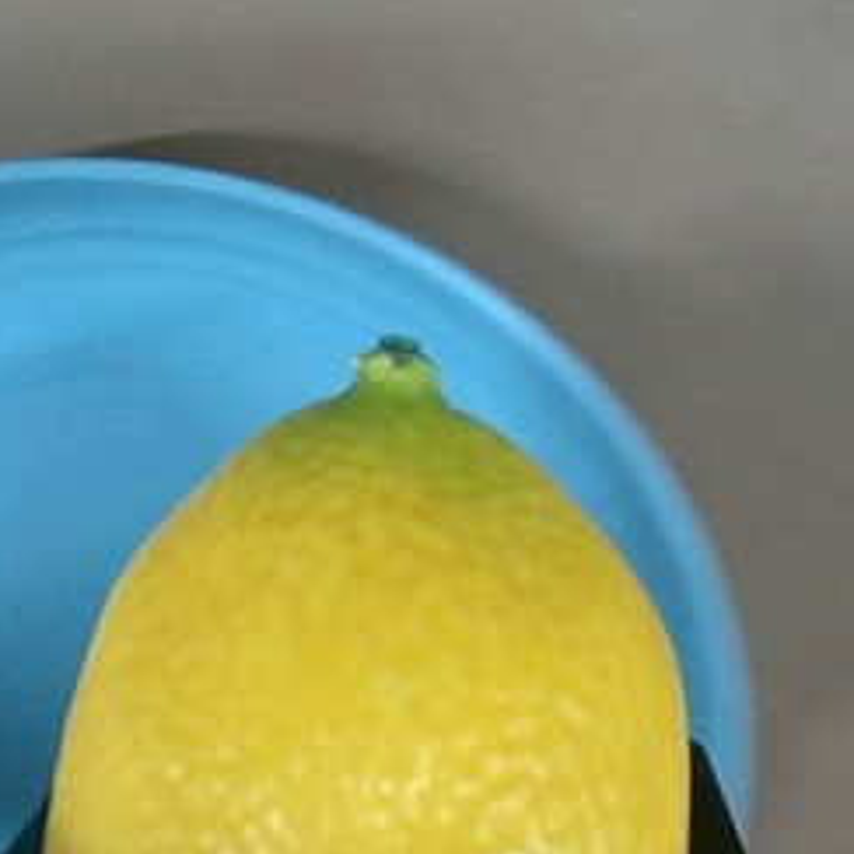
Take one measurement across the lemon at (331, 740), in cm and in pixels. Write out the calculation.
True size ~ 5.6 cm
Edges: (64, 740), (687, 740)
Apparent size = 687 - 64 = 623 px
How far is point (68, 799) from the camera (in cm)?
11.8
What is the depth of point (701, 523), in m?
0.23
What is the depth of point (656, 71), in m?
0.21
